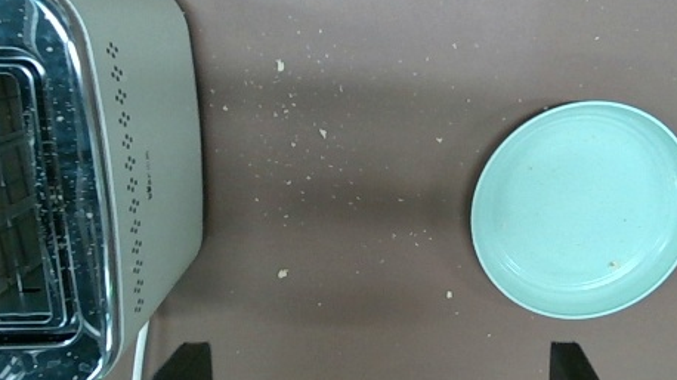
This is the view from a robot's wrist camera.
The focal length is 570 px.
In the image from the wrist camera, what shift lines the gripper up on the toaster located at (67,169)? Answer: 6.8 inches left, then 1.4 inches up
Along the line the hand is pointing, how far ahead of the fingertips does the mint-green plate located at (586,207) lie? Answer: 13.6 inches
Determine the left-right offset of the mint-green plate located at (586,207) from the fingertips. Answer: 6.3 inches right
How much reach is still needed along the approach axis to get level with the toaster located at (67,169)? Answer: 5.2 inches
